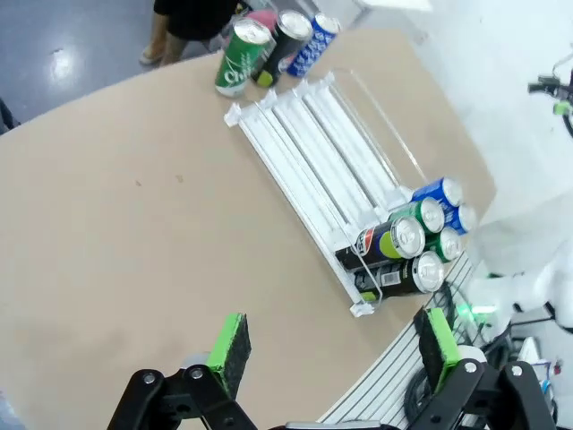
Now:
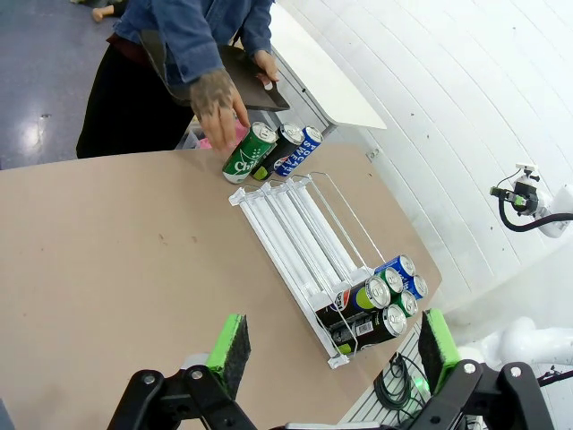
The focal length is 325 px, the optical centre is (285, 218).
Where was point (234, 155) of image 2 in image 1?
[223, 63]
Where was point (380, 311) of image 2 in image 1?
[410, 261]
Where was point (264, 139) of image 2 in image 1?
[252, 40]
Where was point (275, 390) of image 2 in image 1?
[282, 349]
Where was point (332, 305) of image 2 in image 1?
[353, 246]
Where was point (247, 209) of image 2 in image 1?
[247, 128]
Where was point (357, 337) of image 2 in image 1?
[382, 287]
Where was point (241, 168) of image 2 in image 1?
[233, 79]
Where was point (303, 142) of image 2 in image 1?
[315, 35]
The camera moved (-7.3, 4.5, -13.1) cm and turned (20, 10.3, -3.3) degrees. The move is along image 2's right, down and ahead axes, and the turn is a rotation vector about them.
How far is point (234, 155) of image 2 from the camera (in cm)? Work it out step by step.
In image 1: (223, 63)
Lens distortion: too large to triangulate
Depth ≈ 60.5 cm
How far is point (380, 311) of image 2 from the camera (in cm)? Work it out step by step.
In image 1: (410, 261)
Lens distortion: too large to triangulate
Depth ≈ 50.5 cm
